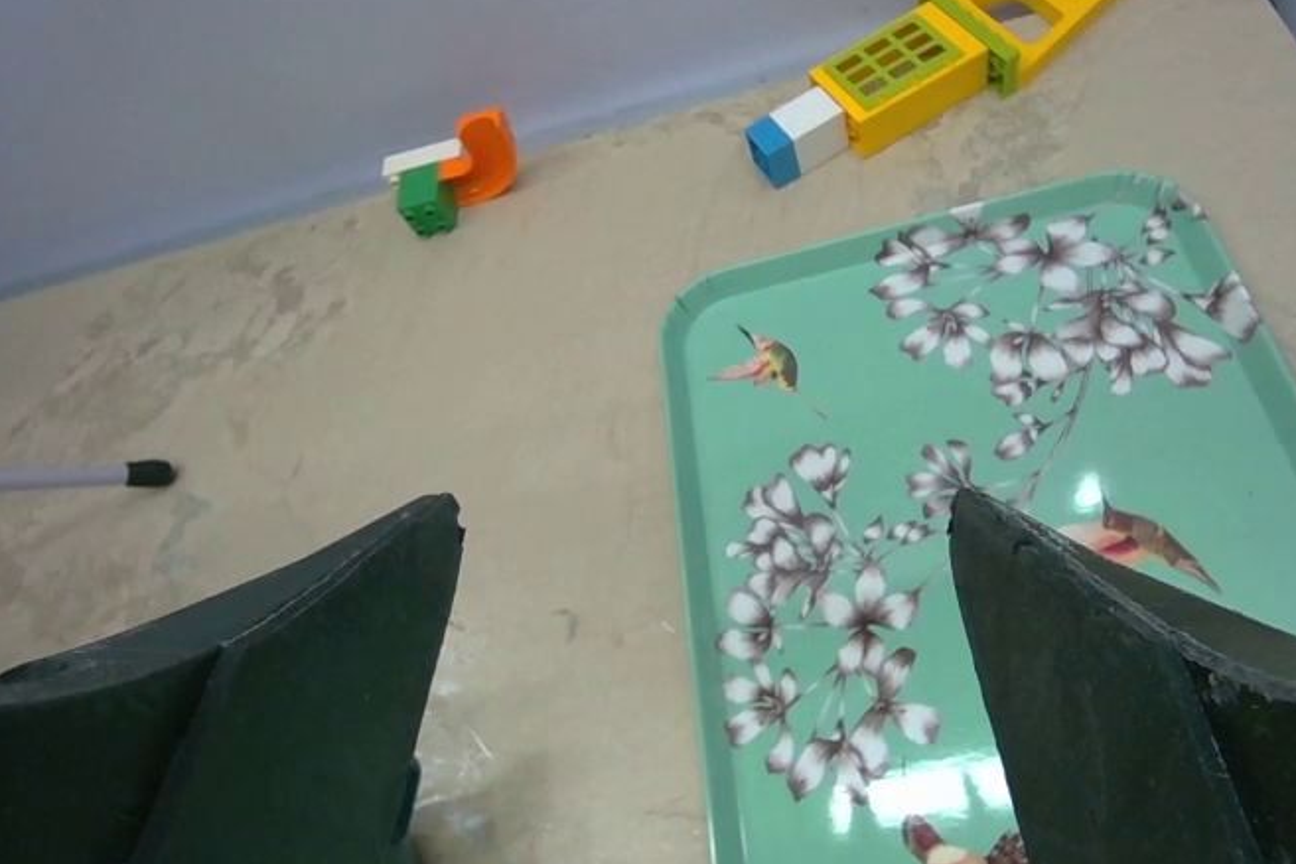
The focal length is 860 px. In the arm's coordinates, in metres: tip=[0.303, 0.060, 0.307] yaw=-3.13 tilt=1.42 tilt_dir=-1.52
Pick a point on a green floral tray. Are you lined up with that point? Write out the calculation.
Green floral tray: at (1012, 346)
Going straight down, the gripper lands at: (877, 820)
Offset right in the image ≈ 0.102 m
Offset up in the image ≈ 0.228 m
Image right, in the arm's axes = (cos(yaw), sin(yaw)) = (cos(-3.13), sin(-3.13)) = (-1.000, -0.012)
Image up, in the arm's axes = (-sin(yaw), cos(yaw)) = (0.012, -1.000)
Move = offset right × image right + offset up × image up = 0.102 × (-1.000, -0.012) + 0.228 × (0.012, -1.000) = (-0.099, -0.229) m
Goal = tip + move = (0.303, 0.060) + (-0.099, -0.229) = (0.204, -0.169) m
Length of the move = √((-0.099)² + (-0.229)²) = 0.249 m
Lined up (within 0.02 m)? 0.249 ≥ 0.02, so no
